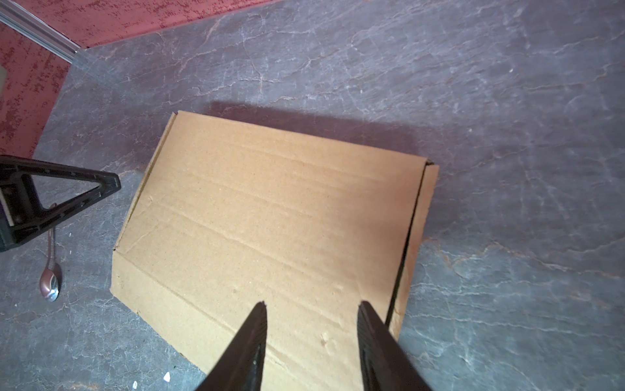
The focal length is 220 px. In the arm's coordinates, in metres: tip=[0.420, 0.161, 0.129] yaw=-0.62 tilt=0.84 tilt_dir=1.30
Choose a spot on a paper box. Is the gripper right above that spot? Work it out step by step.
Paper box: at (281, 217)
Where the gripper would land: (342, 298)
Gap right in the image ≈ -0.048 m
Gap up in the image ≈ 0.055 m
Image right, in the arm's axes = (cos(yaw), sin(yaw)) = (cos(-0.62), sin(-0.62)) = (0.814, -0.581)
Image up, in the arm's axes = (-sin(yaw), cos(yaw)) = (0.581, 0.814)
Move = gap right × image right + gap up × image up = -0.048 × (0.814, -0.581) + 0.055 × (0.581, 0.814) = (-0.007, 0.073) m
Target = tip + move = (0.420, 0.161) + (-0.007, 0.073) = (0.413, 0.234) m
Distance to move = √((-0.007)² + 0.073²) = 0.073 m
Lined up (within 0.02 m)? 0.073 ≥ 0.02, so no
